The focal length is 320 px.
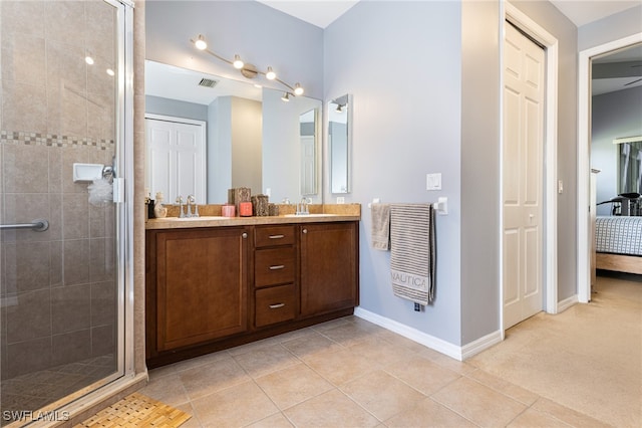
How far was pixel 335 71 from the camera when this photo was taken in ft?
9.86

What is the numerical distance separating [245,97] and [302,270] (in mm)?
1532

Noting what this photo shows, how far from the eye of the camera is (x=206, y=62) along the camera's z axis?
8.11 ft

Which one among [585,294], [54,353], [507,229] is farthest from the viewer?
[585,294]

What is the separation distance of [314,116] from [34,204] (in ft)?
7.29

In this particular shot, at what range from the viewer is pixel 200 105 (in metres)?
2.47

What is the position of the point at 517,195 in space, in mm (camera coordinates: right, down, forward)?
(1541, -146, 2496)

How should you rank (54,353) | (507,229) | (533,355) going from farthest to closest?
(507,229)
(533,355)
(54,353)

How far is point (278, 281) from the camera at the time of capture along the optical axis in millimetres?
2297

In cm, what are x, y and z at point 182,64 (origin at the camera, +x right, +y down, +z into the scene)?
(-103, -110, 235)

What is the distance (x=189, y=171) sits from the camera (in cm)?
241

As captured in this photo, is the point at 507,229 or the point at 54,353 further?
the point at 507,229

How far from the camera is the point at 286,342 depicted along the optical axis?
2260 millimetres

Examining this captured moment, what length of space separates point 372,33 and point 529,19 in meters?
1.23

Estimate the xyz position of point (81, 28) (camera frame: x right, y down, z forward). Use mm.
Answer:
(-1247, -965, 1656)

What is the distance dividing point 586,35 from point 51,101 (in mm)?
4333

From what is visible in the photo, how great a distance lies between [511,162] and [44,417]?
10.1 ft

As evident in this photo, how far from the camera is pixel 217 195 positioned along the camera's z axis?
254 centimetres

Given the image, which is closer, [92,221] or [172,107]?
[92,221]

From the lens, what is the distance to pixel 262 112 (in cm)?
280

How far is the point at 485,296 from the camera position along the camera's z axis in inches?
84.2

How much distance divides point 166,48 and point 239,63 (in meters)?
0.53
